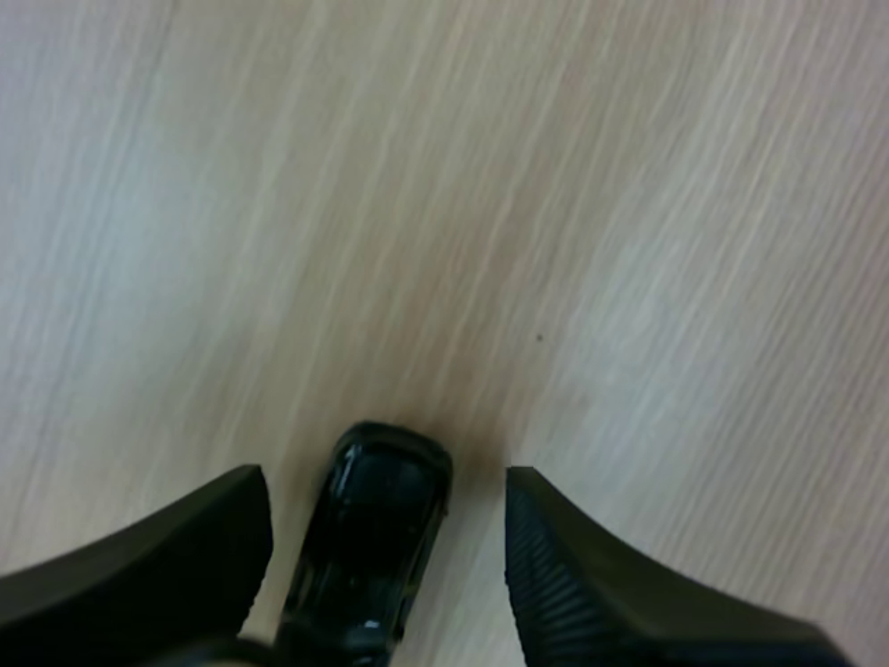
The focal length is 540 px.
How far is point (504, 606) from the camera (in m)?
0.140
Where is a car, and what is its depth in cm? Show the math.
Position in the image: (371, 535)
Opposite edges: (308, 534), (423, 575)
Size in pixels = sqrt((423 - 308)^2 + (575 - 534)^2) = 122 px
Real size ≈ 2.7 cm
Depth = focal length * real size / size in pixels = 540 * 2.7 / 122 = 12.0 cm
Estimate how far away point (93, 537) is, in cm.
13.2
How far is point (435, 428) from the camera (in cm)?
13.1
